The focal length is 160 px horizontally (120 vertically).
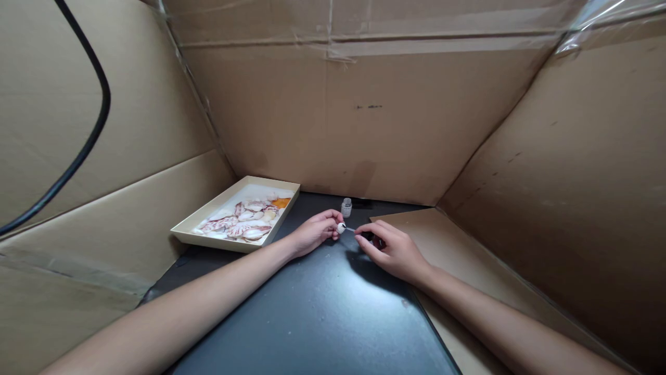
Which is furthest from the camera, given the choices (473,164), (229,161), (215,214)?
(229,161)

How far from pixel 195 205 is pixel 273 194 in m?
0.178

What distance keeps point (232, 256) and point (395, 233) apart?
312mm

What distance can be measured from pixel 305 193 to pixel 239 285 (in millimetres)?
329

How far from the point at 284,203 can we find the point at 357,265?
0.821 feet

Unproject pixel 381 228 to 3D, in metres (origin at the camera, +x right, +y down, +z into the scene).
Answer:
(0.085, 0.091, 0.262)

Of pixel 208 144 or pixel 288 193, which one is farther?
pixel 288 193

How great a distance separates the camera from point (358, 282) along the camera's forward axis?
264 mm

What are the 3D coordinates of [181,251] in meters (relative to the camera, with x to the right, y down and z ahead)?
(-0.274, 0.163, 0.306)

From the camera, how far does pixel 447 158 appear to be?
33.6 centimetres

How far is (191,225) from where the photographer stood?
324 millimetres

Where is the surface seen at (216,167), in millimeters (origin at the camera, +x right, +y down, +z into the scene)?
(-273, -60, 399)

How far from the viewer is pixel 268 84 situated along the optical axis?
0.341 meters

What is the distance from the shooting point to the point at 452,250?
31.6cm

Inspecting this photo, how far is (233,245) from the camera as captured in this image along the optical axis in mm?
284

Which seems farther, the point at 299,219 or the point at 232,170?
the point at 232,170

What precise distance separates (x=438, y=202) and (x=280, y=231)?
0.405m

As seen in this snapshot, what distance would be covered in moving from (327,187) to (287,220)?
15.4 cm

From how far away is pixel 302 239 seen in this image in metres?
0.270

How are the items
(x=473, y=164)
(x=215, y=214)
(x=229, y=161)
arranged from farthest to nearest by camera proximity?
(x=229, y=161), (x=215, y=214), (x=473, y=164)

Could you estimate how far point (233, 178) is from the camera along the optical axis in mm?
455

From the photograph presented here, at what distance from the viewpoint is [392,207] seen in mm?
480

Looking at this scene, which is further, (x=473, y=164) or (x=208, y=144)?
(x=208, y=144)
